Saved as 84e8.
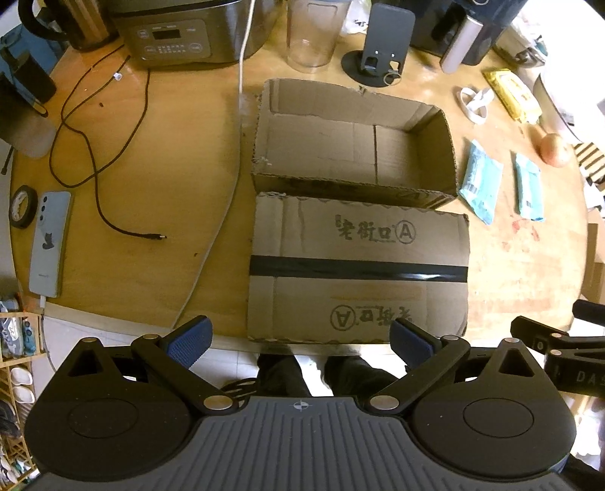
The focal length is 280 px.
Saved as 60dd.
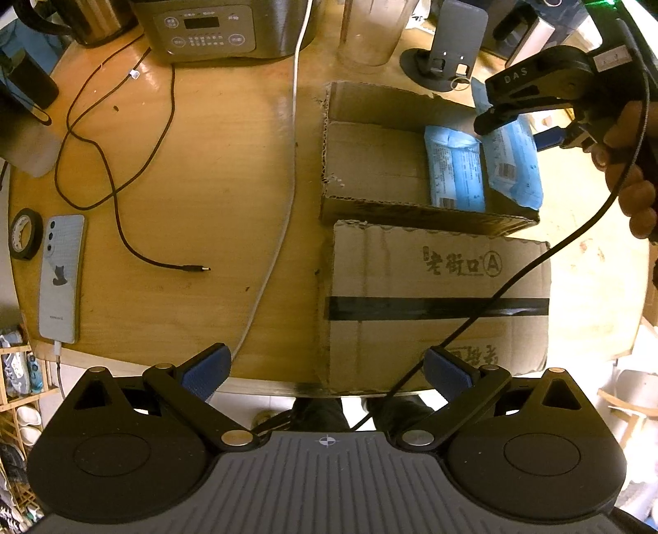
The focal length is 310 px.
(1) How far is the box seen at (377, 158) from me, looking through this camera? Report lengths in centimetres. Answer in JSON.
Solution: {"result_cm": 32.3}
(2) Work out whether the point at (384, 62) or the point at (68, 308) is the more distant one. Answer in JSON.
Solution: {"result": "point at (384, 62)"}
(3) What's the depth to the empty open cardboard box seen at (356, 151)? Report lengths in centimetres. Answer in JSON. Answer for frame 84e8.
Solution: {"result_cm": 35.2}
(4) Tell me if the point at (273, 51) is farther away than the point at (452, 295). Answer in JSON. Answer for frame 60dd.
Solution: {"result": true}
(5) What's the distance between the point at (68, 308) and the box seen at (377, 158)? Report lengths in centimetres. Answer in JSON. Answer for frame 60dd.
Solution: {"result_cm": 40.1}
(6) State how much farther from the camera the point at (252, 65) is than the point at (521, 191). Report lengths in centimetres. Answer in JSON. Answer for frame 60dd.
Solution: {"result_cm": 10.6}
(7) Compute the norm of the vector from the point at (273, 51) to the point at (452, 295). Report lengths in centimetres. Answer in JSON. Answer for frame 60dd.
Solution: {"result_cm": 31.9}
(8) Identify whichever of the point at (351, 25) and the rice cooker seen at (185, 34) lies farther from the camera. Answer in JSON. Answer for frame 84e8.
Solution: {"result": "point at (351, 25)"}
